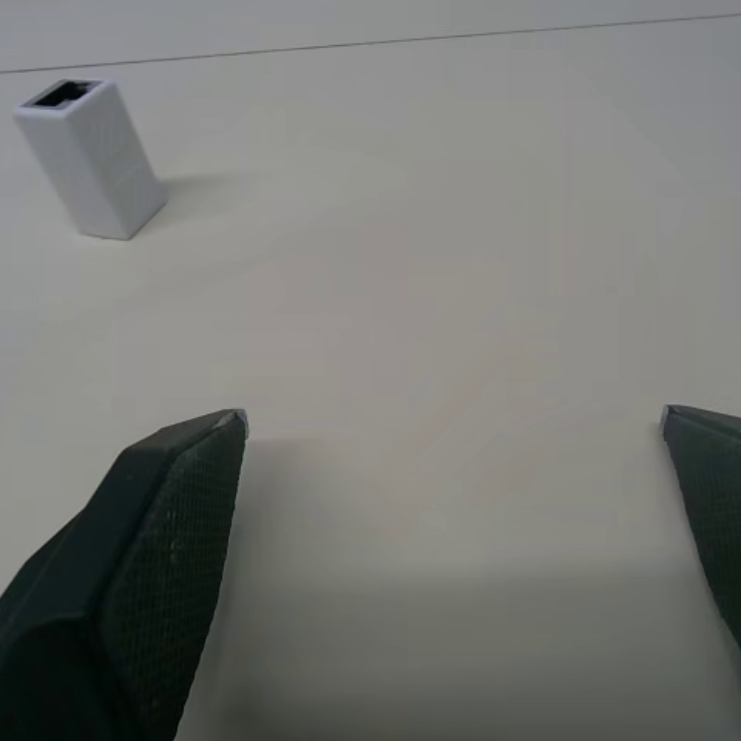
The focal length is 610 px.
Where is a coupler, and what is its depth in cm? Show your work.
Pixel: (88, 159)
Endpoints: (52, 184), (138, 135)
Span in pixels = √((138 - 52)² + (184 - 135)²) = 99 px
Actual span ≈ 2.3 cm
Depth = focal length · actual span / span in pixels = 610 · 2.3 / 99 = 14.2 cm
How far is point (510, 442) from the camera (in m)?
0.105
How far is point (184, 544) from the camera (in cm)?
7.3
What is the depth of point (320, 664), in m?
0.083
